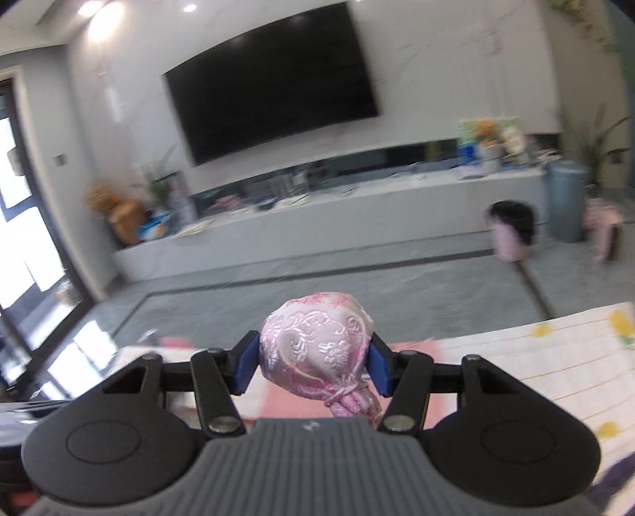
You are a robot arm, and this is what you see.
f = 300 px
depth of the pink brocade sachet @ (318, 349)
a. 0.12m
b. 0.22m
a.
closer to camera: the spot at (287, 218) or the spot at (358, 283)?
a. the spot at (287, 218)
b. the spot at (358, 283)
b.
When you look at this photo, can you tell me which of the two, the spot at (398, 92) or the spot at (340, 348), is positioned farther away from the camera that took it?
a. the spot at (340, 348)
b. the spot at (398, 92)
b.
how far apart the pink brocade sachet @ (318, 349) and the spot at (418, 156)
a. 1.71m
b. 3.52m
a.
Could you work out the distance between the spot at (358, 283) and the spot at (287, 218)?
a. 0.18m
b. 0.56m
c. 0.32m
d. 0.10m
b.
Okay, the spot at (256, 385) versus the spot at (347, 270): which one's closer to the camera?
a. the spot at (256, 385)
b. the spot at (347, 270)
a.
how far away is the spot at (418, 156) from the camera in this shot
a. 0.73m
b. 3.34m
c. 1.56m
c.
